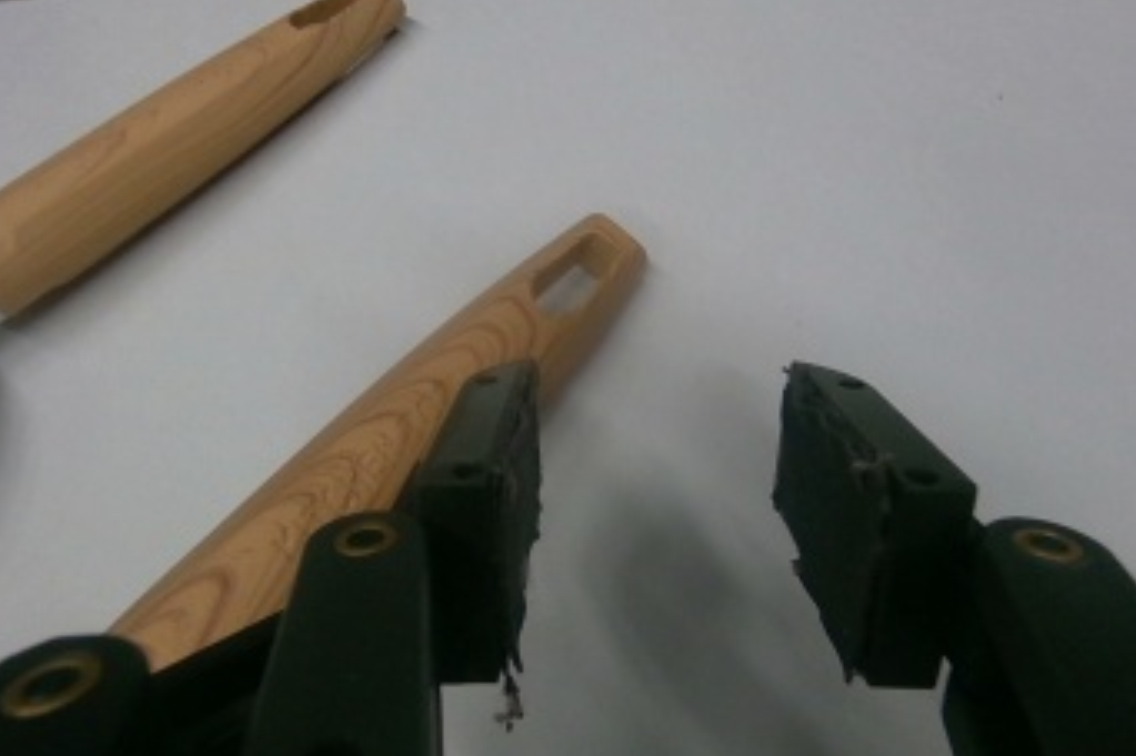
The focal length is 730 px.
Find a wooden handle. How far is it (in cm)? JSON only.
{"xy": [51, 224], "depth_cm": 14.3}
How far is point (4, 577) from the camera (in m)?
0.126
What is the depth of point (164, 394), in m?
0.143
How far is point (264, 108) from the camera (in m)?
0.169
